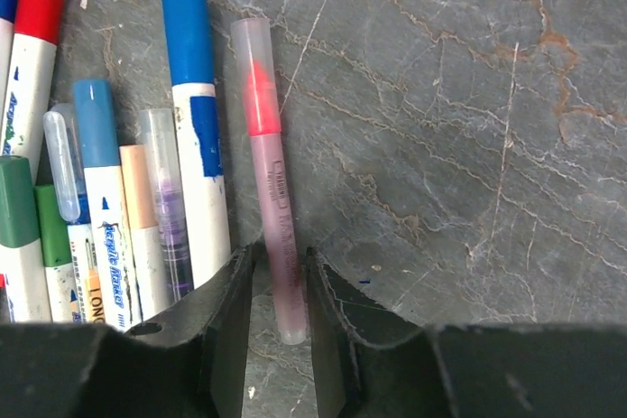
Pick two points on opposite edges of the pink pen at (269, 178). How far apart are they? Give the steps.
True span ≈ 12.0 cm
Opposite edges: (249, 19), (290, 344)
Span in the image = √((290 − 249)² + (344 − 19)²) = 328 px
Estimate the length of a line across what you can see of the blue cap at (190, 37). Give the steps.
True span ≈ 1.4 cm
Opposite edges: (167, 40), (209, 36)
Span in the image = √((209 − 167)² + (40 − 36)²) = 42 px
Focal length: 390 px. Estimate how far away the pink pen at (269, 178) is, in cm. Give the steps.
Depth = focal length × true span ÷ span in the image = 390 × 12.0 ÷ 328 = 14.3 cm
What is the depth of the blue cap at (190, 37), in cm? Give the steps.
Depth = focal length × true span ÷ span in the image = 390 × 1.4 ÷ 42 = 13.0 cm
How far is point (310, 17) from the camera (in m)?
0.140
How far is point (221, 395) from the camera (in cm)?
7.5
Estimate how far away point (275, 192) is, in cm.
14.0
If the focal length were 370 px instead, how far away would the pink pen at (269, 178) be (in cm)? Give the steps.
Depth = focal length × true span ÷ span in the image = 370 × 12.0 ÷ 328 = 13.5 cm
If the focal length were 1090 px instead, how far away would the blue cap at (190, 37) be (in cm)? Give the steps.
Depth = focal length × true span ÷ span in the image = 1090 × 1.4 ÷ 42 = 36.3 cm
